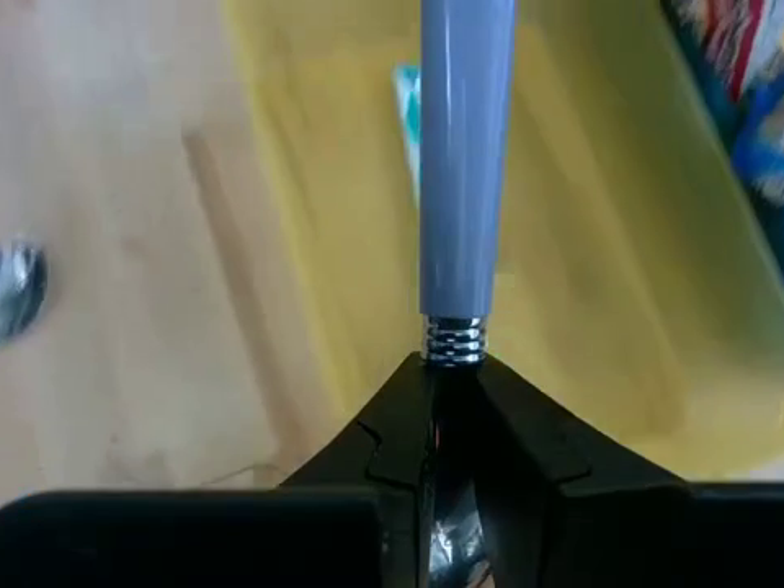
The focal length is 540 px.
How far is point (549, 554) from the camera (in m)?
0.06
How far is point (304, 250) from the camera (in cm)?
24.8
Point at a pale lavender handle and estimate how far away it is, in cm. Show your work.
Position in the image: (469, 155)
Opposite edges: (422, 158), (504, 159)
Size in the image = sqrt((504 - 422)^2 + (159 - 158)^2) = 82 px
True size: about 1.4 cm
Distance = focal length * true size / size in the image = 540 * 1.4 / 82 = 9.2 cm
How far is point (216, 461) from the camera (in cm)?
22.0
